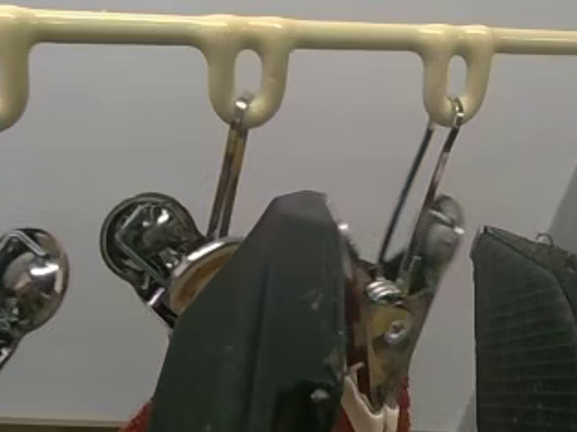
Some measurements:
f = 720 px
the point at (x=17, y=255) z-depth	12.3 centimetres
the point at (x=74, y=28) depth	12.3 centimetres
the point at (x=4, y=277) / the point at (x=57, y=35) distance	4.1 centimetres
distance camera to the point at (x=57, y=35)	12.2 centimetres
the point at (x=4, y=277) z distance from camera	12.2 centimetres
more distant: the point at (x=480, y=308) or the point at (x=466, y=55)	the point at (x=466, y=55)
depth of the point at (x=11, y=317)	12.1 centimetres
